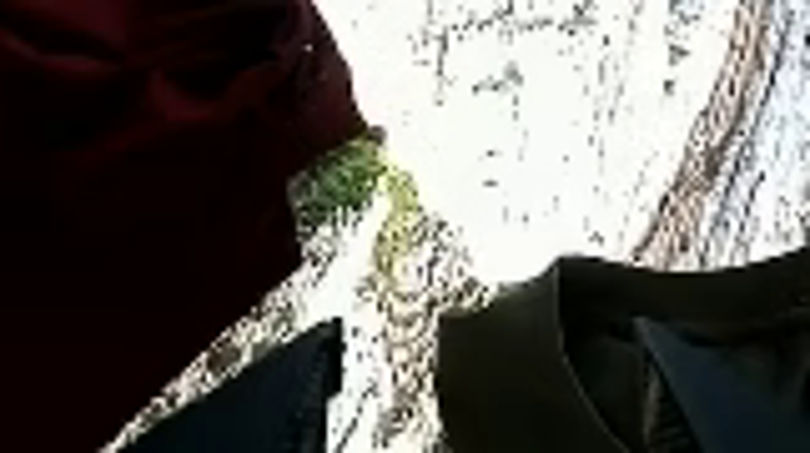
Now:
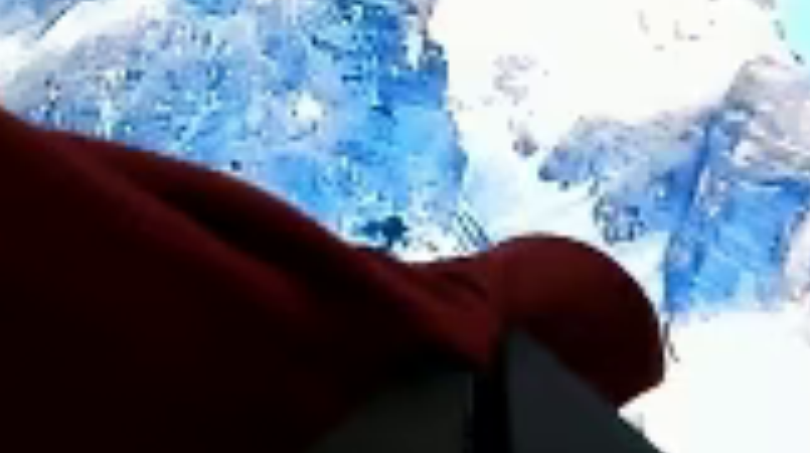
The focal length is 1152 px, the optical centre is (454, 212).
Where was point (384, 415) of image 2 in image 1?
on the gripper
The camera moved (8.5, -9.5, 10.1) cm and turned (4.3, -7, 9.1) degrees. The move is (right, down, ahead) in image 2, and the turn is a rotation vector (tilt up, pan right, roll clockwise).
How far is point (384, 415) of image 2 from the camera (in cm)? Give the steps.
Same point in image 1: it moves with the camera, so can't triangulate
Depth ≈ 12.9 cm
